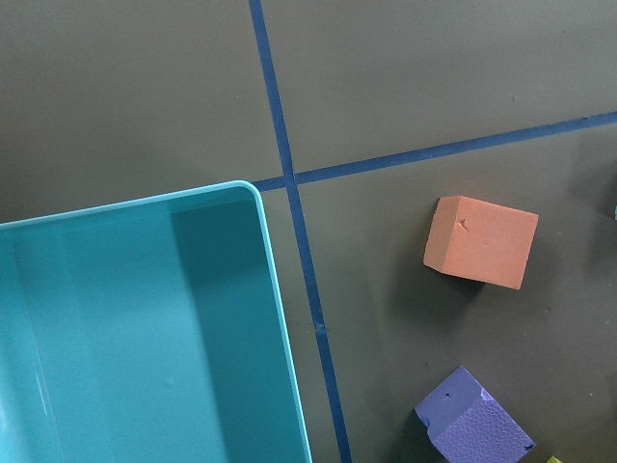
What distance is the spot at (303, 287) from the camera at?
400 mm
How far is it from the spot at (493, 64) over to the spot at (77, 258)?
400 mm
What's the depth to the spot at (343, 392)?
408 mm
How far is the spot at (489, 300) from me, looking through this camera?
405 mm
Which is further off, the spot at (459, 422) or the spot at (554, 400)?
the spot at (554, 400)
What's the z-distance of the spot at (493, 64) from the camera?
390 mm
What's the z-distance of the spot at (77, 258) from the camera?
393 mm
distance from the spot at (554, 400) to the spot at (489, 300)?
114 mm
